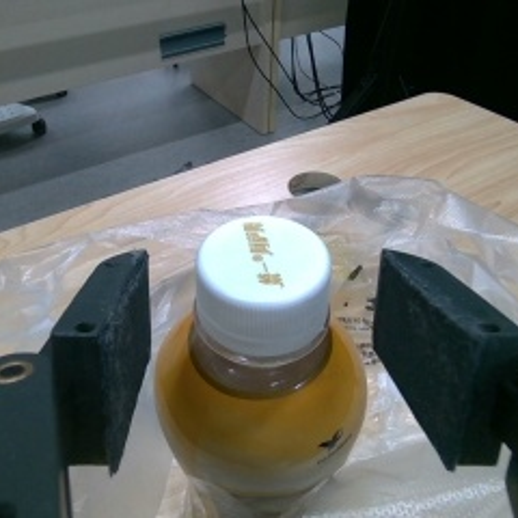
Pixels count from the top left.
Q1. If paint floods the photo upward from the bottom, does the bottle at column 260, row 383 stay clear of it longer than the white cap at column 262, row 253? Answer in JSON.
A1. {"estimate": "no"}

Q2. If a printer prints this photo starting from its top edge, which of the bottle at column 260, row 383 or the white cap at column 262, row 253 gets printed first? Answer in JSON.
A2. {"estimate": "the white cap"}

